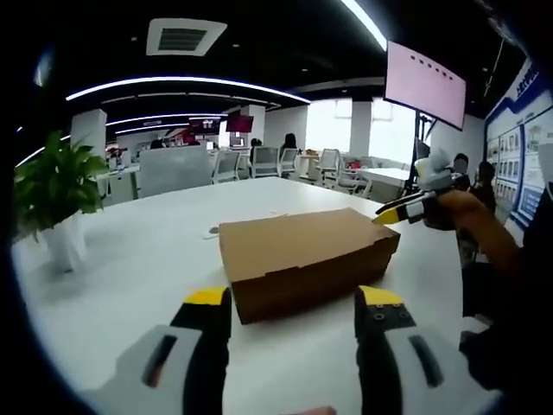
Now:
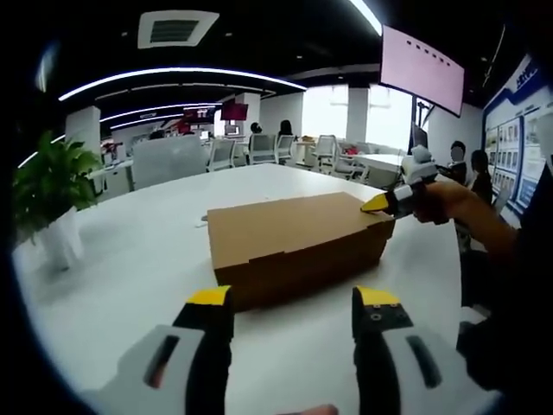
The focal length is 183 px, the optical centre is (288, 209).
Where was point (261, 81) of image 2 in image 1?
[266, 94]
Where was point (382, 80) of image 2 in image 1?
[386, 95]
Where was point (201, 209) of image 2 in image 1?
[209, 221]
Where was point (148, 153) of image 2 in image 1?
[154, 161]
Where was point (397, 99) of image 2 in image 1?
[400, 113]
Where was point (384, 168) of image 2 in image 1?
[388, 182]
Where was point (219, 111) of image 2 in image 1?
[224, 123]
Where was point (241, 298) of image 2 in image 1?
[250, 310]
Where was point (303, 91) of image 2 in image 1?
[308, 104]
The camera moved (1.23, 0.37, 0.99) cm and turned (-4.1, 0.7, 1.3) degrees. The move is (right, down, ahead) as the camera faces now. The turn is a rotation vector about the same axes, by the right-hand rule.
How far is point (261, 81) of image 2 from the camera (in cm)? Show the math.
Match in image 1: (266, 94)
Lens distortion: too large to triangulate
Depth: about 449.9 cm
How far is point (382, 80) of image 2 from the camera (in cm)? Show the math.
Match in image 1: (386, 95)
Lens distortion: too large to triangulate
Depth: about 60.0 cm
